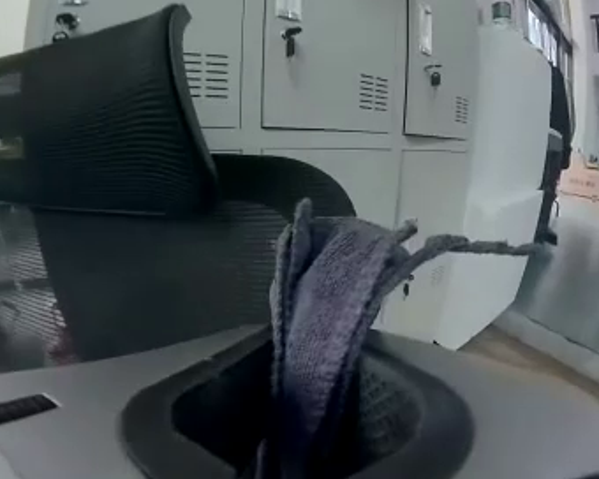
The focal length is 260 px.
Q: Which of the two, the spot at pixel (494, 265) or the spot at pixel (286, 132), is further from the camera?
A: the spot at pixel (494, 265)
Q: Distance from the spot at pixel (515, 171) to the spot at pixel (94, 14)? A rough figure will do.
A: 110 centimeters
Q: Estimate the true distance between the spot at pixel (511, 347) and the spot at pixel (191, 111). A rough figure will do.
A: 129 centimeters
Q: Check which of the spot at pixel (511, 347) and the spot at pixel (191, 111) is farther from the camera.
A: the spot at pixel (511, 347)
